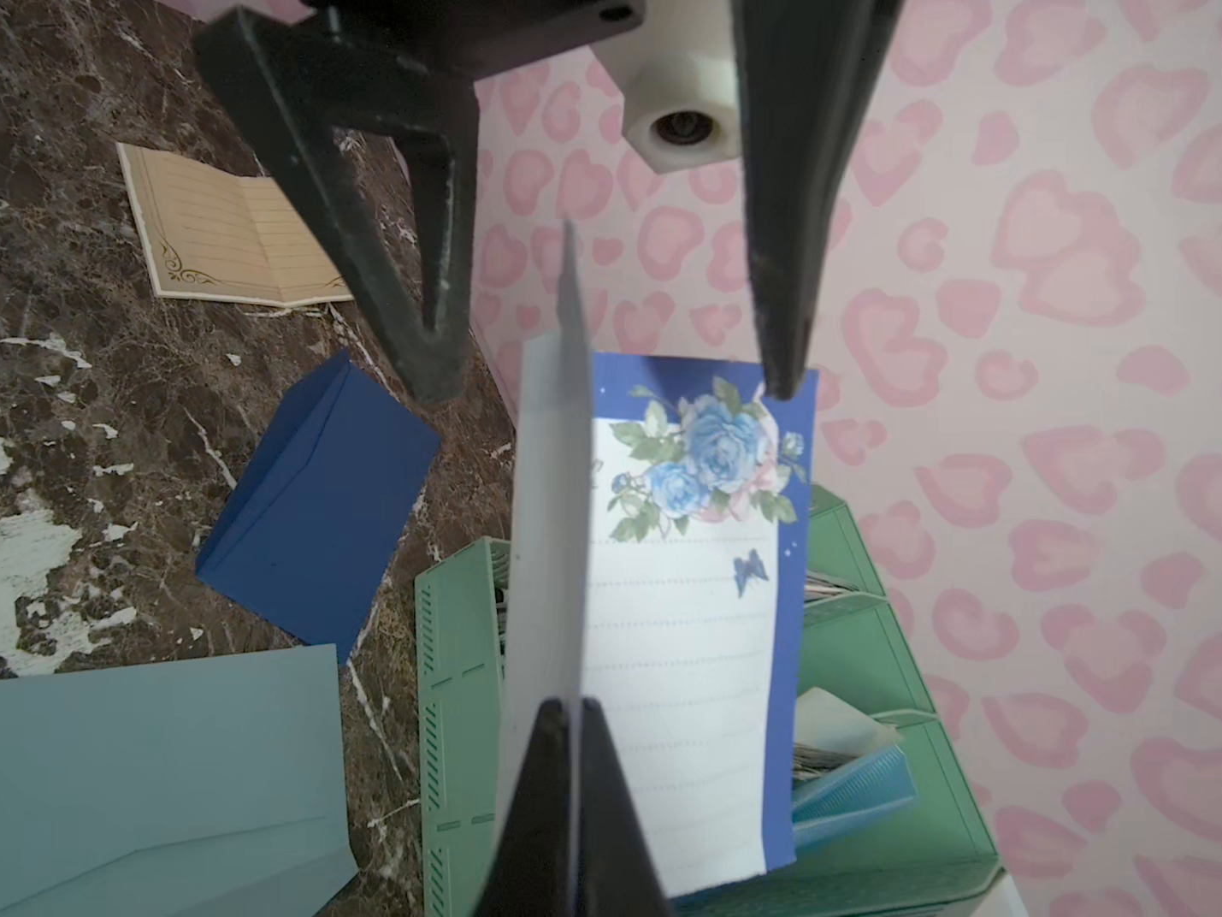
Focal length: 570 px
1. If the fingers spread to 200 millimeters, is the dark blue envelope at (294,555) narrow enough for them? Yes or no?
Yes.
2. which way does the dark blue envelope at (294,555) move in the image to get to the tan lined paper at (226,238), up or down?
up
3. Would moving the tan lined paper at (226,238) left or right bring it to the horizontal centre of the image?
right
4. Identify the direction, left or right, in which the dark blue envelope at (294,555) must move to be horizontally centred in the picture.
right
